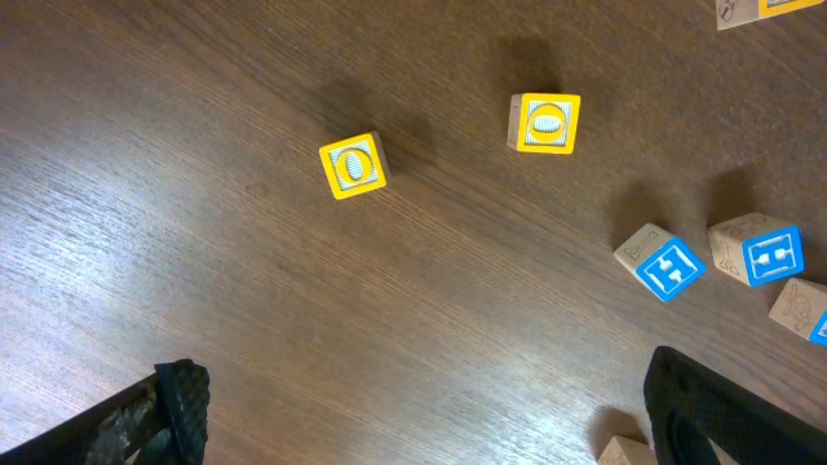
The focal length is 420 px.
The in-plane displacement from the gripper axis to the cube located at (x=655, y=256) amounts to 139 millimeters right and 45 millimeters down.
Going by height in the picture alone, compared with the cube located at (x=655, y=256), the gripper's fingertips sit lower.
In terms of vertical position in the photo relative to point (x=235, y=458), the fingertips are further up.
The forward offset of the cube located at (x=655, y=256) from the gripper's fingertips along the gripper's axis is 138 millimeters.
